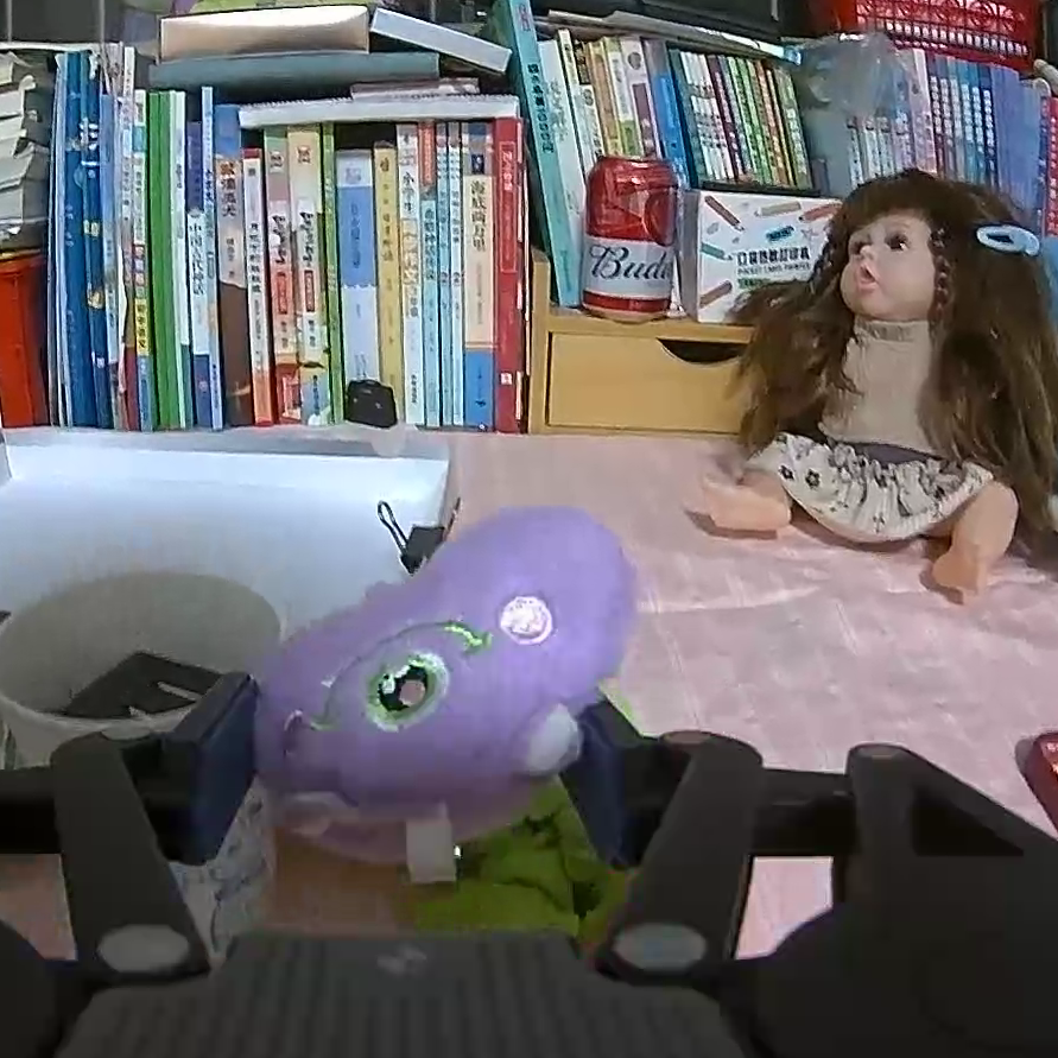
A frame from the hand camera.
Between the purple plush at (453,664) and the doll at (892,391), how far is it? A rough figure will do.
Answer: That's roughly 44 cm.
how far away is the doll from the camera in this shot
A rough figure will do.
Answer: Looks like 46 cm.
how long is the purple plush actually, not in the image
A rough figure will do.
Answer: It's 6 cm long.
